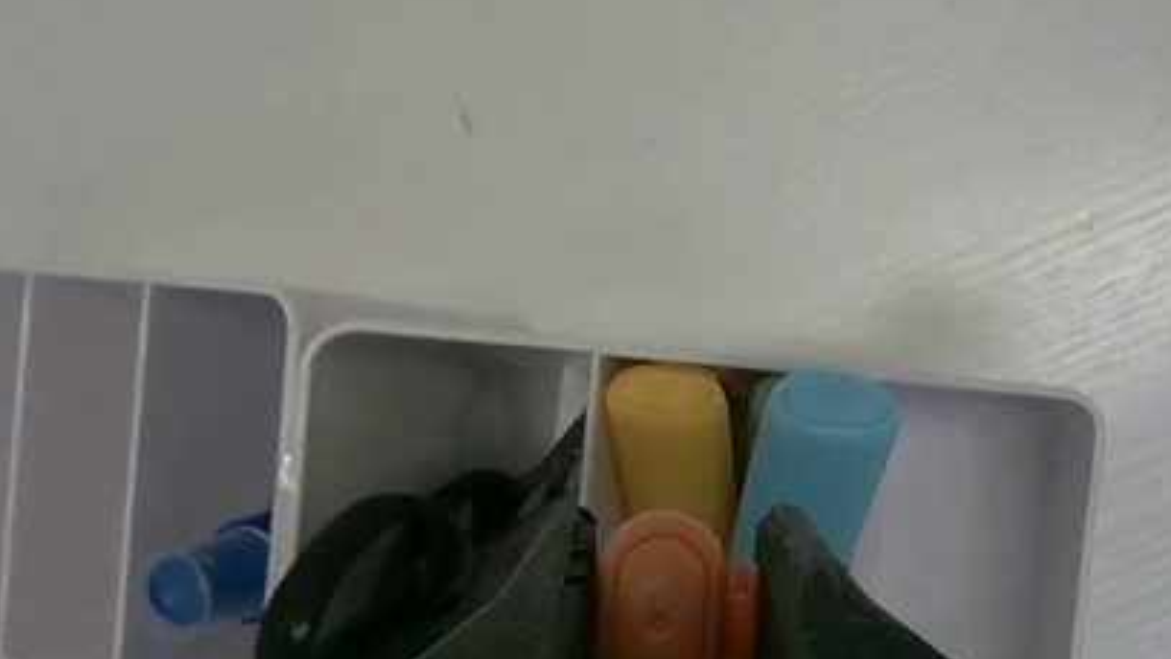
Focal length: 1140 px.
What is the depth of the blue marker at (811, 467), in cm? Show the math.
Actual size: about 2.4 cm
Opposite edges: (748, 458), (882, 478)
Size in the image = sqrt((882 - 748)^2 + (478 - 458)^2) = 135 px
Depth = focal length * actual size / size in the image = 1140 * 2.4 / 135 = 20.3 cm
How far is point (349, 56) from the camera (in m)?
0.345
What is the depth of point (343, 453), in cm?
21.2
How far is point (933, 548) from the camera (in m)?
0.306
